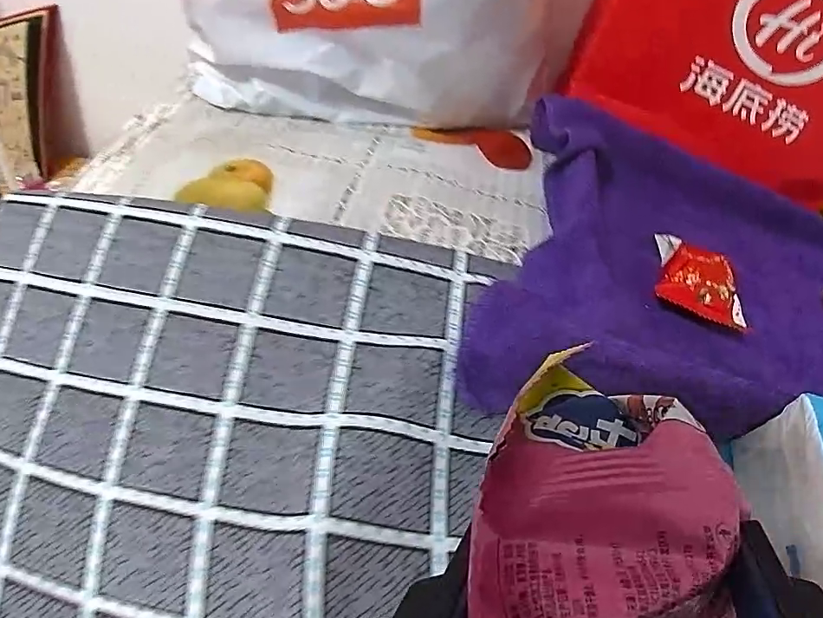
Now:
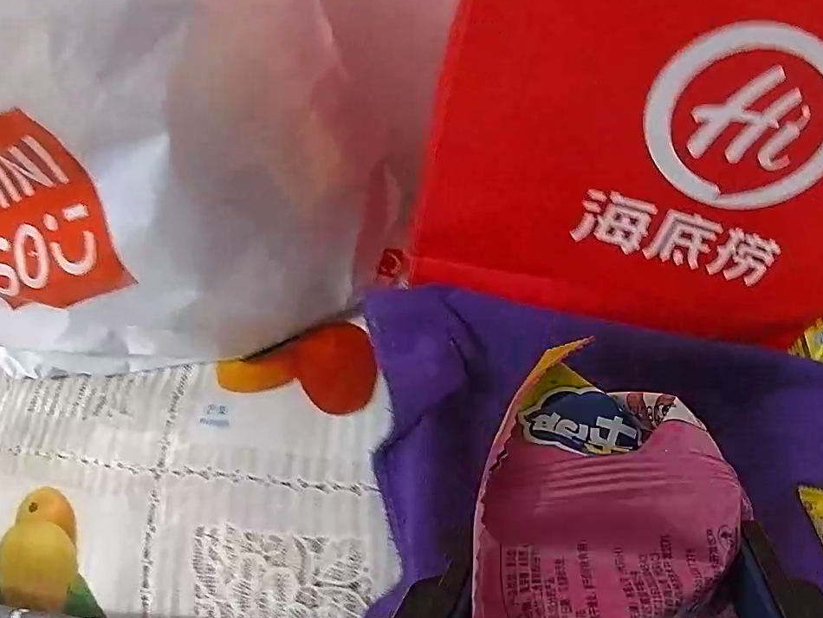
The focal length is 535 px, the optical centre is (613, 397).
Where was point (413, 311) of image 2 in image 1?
[576, 108]
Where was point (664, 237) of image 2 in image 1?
[736, 97]
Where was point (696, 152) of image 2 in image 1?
[759, 43]
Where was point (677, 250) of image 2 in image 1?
[743, 109]
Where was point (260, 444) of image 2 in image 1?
[448, 166]
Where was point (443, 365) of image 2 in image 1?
[596, 135]
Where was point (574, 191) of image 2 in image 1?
[686, 56]
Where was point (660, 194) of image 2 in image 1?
[736, 67]
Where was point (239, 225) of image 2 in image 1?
[495, 14]
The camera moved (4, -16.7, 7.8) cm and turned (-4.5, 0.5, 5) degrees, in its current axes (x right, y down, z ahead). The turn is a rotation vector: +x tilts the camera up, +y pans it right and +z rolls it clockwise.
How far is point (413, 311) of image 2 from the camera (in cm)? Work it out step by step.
Match in image 1: (576, 108)
Lens distortion: too large to triangulate
Estimated depth ≈ 21.0 cm
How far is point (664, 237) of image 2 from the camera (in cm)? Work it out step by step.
Match in image 1: (736, 97)
Lens distortion: too large to triangulate
Estimated depth ≈ 22.5 cm
